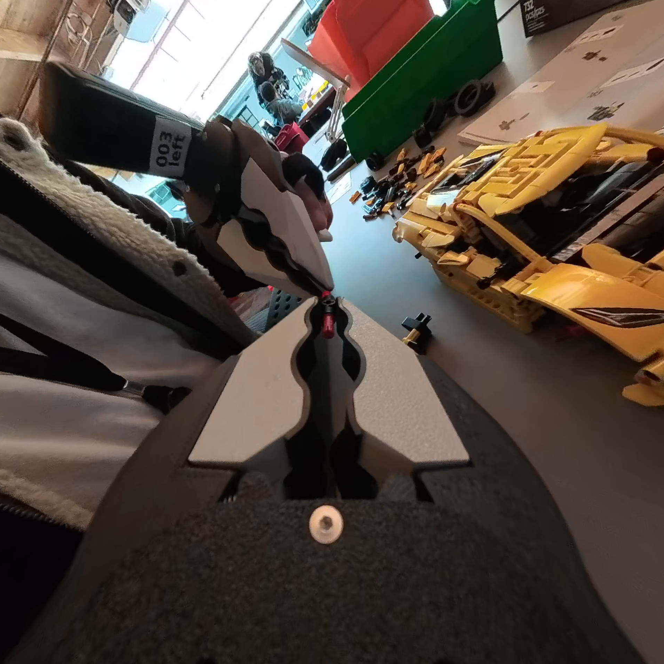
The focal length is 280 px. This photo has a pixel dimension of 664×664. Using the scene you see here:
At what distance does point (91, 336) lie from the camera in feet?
0.763

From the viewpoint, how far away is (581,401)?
0.143 meters

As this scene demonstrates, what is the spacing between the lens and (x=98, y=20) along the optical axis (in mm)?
3370

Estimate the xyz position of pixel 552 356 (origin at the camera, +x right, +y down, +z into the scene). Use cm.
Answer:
(12.8, 1.4, 16.4)

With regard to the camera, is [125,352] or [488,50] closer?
[125,352]

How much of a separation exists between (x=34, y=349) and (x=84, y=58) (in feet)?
18.282

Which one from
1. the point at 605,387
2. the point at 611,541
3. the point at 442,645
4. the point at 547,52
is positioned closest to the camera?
the point at 442,645

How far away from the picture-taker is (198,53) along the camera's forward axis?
451.7cm

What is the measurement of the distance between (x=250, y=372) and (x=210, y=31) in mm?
6681

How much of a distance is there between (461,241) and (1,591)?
348mm

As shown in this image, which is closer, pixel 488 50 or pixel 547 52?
pixel 547 52

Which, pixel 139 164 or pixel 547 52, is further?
pixel 547 52

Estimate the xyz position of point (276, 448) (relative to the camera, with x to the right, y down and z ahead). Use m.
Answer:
(-0.013, 0.028, 0.067)

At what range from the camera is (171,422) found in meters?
0.073

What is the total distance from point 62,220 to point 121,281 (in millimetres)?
59

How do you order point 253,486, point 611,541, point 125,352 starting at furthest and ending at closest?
point 125,352 → point 611,541 → point 253,486

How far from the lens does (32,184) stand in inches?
8.51

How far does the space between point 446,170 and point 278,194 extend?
187mm

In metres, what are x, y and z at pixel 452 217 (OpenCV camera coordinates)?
(0.089, -0.084, 0.207)

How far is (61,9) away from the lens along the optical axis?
3.322 m

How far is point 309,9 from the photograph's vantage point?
169.50 inches

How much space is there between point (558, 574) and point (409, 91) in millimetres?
653

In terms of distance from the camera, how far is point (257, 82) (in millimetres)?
3163
